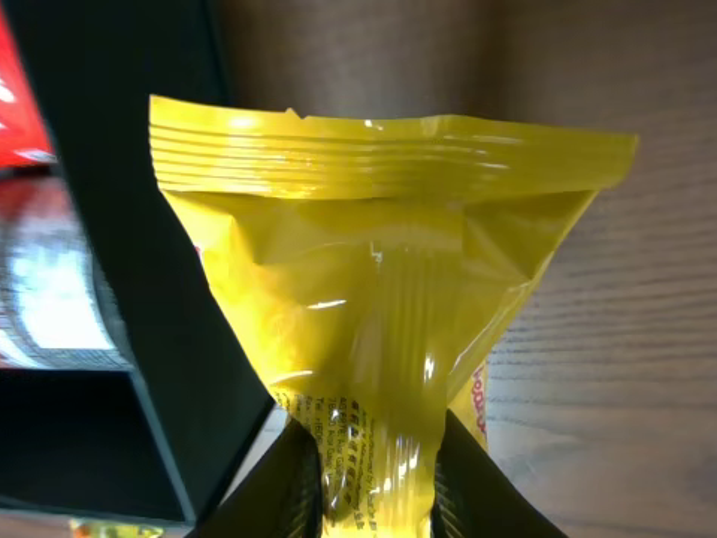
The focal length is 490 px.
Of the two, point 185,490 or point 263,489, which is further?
point 185,490

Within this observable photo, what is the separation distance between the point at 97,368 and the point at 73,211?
2.44 inches

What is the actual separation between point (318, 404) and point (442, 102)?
108mm

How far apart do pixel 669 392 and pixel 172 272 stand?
7.18 inches

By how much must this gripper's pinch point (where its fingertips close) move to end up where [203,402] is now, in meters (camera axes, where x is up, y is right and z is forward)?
(-0.006, -0.049, 0.053)

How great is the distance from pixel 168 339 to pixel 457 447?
8.9 centimetres

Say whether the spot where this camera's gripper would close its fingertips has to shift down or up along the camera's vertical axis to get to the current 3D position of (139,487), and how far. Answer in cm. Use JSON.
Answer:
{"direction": "down", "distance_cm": 3.6}

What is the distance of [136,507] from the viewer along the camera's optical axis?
0.151 m

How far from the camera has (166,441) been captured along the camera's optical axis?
131 millimetres

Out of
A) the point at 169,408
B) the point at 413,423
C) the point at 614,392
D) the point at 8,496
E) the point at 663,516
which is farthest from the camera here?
the point at 663,516

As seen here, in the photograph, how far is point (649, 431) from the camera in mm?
190

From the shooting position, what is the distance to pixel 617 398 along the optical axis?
187 millimetres

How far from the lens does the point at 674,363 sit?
0.577 feet

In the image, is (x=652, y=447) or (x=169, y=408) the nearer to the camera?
(x=169, y=408)

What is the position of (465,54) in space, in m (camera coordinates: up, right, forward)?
(0.066, 0.033, 0.148)

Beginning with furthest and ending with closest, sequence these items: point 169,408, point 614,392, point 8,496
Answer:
1. point 614,392
2. point 8,496
3. point 169,408

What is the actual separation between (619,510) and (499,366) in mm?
91

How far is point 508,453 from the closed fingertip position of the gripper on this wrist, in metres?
0.139

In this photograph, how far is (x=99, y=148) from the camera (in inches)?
4.40

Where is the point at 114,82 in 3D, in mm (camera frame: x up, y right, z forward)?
(44, -58, 116)

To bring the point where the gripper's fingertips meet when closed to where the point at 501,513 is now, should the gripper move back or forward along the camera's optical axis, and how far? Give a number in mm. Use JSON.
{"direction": "back", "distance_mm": 36}

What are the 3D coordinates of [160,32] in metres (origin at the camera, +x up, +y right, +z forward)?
(0.065, -0.054, 0.133)

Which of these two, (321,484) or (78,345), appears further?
(78,345)

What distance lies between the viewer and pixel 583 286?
171mm

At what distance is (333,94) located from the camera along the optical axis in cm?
16.2

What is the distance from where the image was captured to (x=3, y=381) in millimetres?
204
